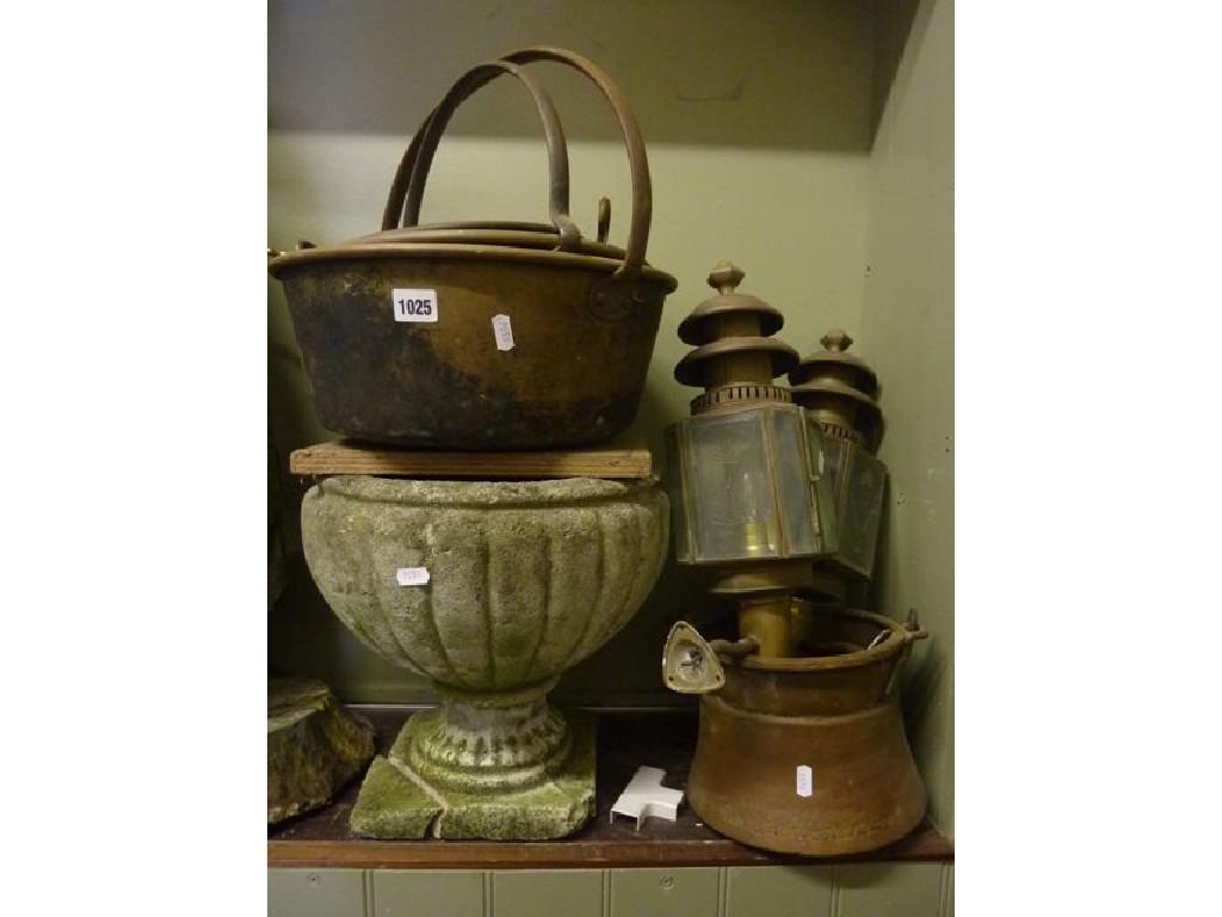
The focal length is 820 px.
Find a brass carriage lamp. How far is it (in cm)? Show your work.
Location: (747, 467)
Endpoints: (724, 262), (769, 654)
Size in the image = sqrt((769 - 724)^2 + (654 - 262)^2) = 395 px
Physical size: about 37.1 cm
Distance = focal length * physical size / size in the image = 820 * 37.1 / 395 = 77.0 cm
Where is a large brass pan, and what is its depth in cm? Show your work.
Location: (481, 305)
Endpoints: (313, 389), (650, 216)
Size in the image = sqrt((650 - 313)^2 + (389 - 216)^2) = 379 px
Physical size: about 31.3 cm
Distance = focal length * physical size / size in the image = 820 * 31.3 / 379 = 67.7 cm
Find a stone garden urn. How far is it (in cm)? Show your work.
Location: (486, 634)
Endpoints: (474, 836), (489, 485)
Size in the image = sqrt((489 - 474)^2 + (836 - 485)^2) = 351 px
Physical size: about 30.3 cm
Distance = focal length * physical size / size in the image = 820 * 30.3 / 351 = 70.8 cm
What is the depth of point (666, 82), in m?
0.977
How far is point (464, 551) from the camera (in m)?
0.661
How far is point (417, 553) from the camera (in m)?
0.663
